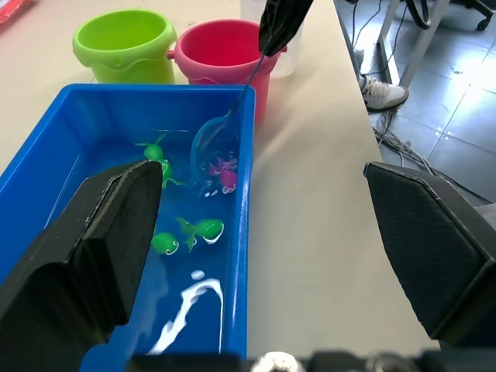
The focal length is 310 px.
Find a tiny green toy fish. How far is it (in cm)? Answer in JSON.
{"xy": [209, 229], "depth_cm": 25.7}
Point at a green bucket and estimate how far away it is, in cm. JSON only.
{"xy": [136, 52], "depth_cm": 31.9}
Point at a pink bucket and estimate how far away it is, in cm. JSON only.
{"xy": [218, 52], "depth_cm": 36.3}
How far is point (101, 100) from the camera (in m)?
0.31
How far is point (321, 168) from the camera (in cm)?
34.1
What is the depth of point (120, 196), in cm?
6.7
